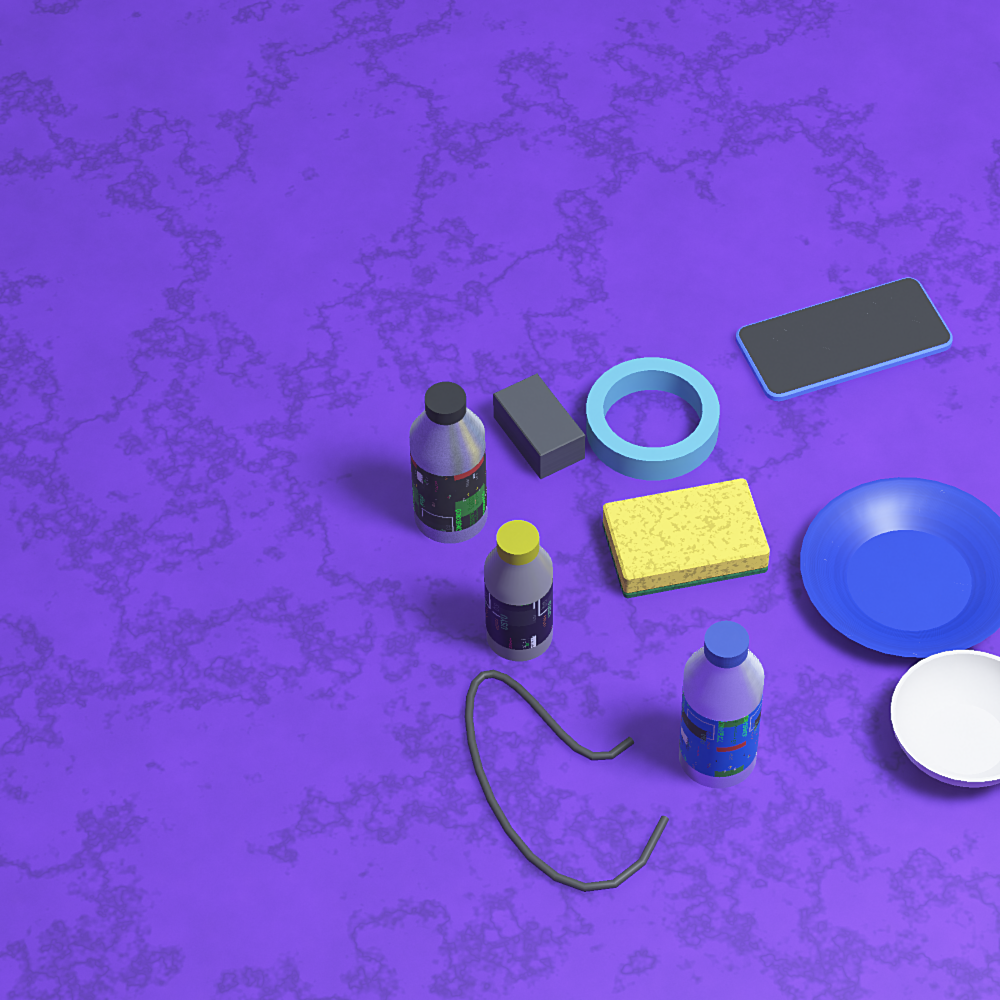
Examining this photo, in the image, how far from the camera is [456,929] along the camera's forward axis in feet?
6.729

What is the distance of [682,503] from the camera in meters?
2.234

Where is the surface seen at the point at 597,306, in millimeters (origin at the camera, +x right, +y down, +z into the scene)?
(77, -154, 2386)

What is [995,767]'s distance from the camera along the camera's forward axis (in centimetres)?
211.6

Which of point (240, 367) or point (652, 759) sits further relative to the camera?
point (240, 367)

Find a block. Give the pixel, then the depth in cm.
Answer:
[539,426], 227.5 cm

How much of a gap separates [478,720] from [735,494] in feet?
0.867

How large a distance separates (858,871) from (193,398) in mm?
645

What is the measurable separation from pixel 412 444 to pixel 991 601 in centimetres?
43.7

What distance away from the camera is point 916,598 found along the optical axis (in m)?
2.206

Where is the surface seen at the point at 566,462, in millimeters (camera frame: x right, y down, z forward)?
(51, -28, 2284)

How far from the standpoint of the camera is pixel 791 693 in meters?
2.163

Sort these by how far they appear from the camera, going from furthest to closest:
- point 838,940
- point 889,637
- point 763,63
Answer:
point 763,63
point 889,637
point 838,940

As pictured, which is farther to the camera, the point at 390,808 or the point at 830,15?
the point at 830,15

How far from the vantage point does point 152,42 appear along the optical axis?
2.573 meters

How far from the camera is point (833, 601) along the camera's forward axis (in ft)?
7.199

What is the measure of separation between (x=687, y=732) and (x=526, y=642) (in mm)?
150

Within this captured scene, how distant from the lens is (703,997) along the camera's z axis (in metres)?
2.017
